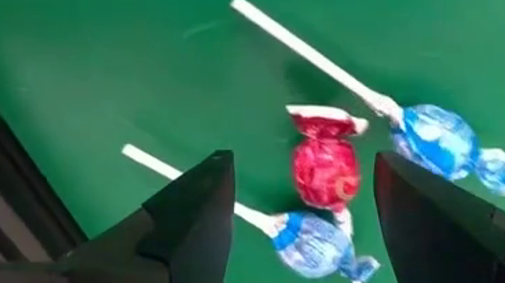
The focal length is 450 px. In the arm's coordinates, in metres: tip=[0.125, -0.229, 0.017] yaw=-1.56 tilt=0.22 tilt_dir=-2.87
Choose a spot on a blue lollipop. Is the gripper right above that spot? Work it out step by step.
Blue lollipop: pixel (438, 142)
Spot straight below the gripper: (301, 125)
Error right in the picture: about 0.034 m
Error up in the picture: about 0.002 m
Picture right, in the arm's axes = (cos(yaw), sin(yaw)) = (cos(-1.56), sin(-1.56)) = (0.011, -1.000)
Picture up, in the arm's axes = (-sin(yaw), cos(yaw)) = (1.000, 0.011)
Move = error right * picture right + error up * picture up = 0.034 * (0.011, -1.000) + 0.002 * (1.000, 0.011) = (0.002, -0.034) m
New position = tip + move = (0.125, -0.229) + (0.002, -0.034) = (0.127, -0.263) m
Length of the move = sqrt(0.002^2 + (-0.034)^2) = 0.034 m
Lined up (within 0.02 m)? 0.034 >= 0.02, so no
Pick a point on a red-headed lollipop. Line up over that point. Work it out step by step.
Red-headed lollipop: pixel (324, 171)
Spot straight below the gripper: (301, 125)
Error right in the picture: about 0.006 m
Error up in the picture: about -0.011 m
Picture right, in the arm's axes = (cos(yaw), sin(yaw)) = (cos(-1.56), sin(-1.56)) = (0.011, -1.000)
Picture up, in the arm's axes = (-sin(yaw), cos(yaw)) = (1.000, 0.011)
Move = error right * picture right + error up * picture up = 0.006 * (0.011, -1.000) + (-0.011) * (1.000, 0.011) = (-0.011, -0.006) m
New position = tip + move = (0.125, -0.229) + (-0.011, -0.006) = (0.114, -0.235) m
Length of the move = sqrt((-0.011)^2 + (-0.006)^2) = 0.013 m
Lined up before the move (within 0.02 m)? 0.013 < 0.02, so yes
